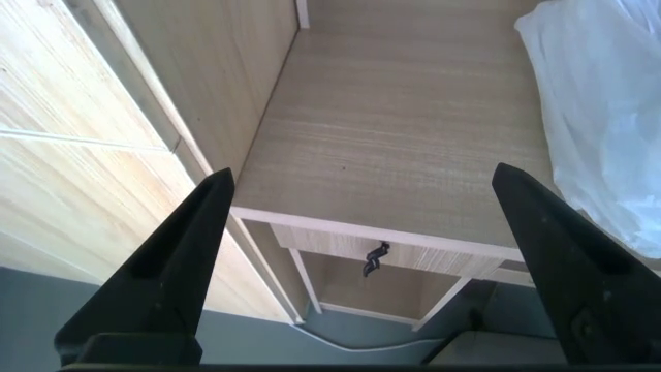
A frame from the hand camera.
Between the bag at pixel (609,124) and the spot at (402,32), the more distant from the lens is the spot at (402,32).
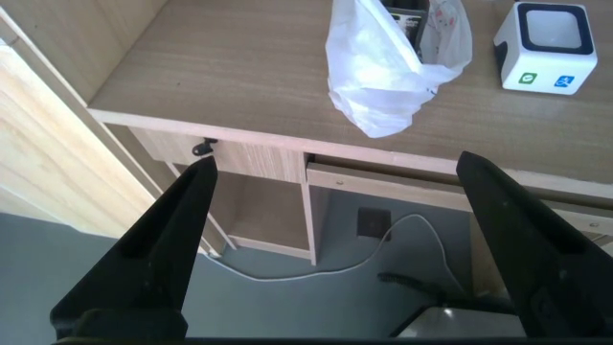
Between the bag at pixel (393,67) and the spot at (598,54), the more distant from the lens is the spot at (598,54).
